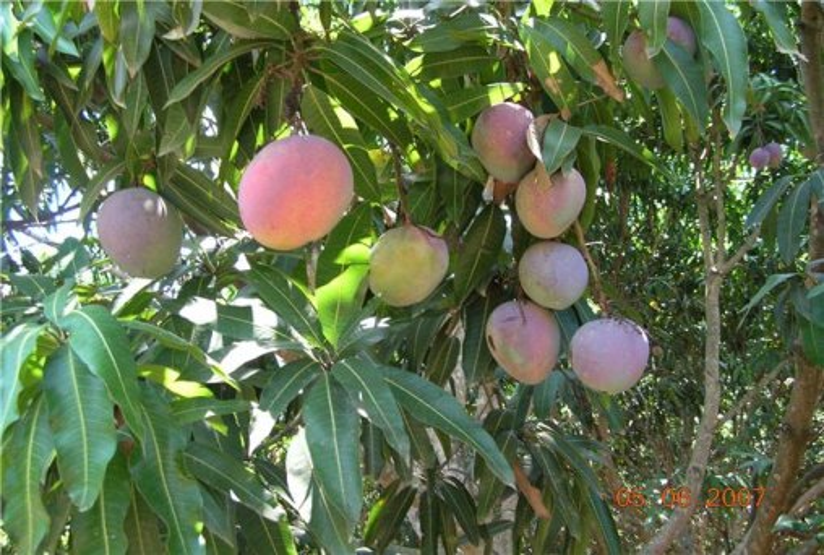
Prompt: Is pixel (323, 288) less than 3 m out from the lens? (yes/no)
Response: Yes.

Prompt: Is the fruit stem @ (592, 270) less than 0.8 m out from the lens? (yes/no)
Response: No.

Prompt: Is the green leaf @ (80, 425) less than 0.97 m out from the lens? (yes/no)
Response: No.

Prompt: Is pixel (604, 70) less than 4 m out from the lens? (yes/no)
Response: Yes.

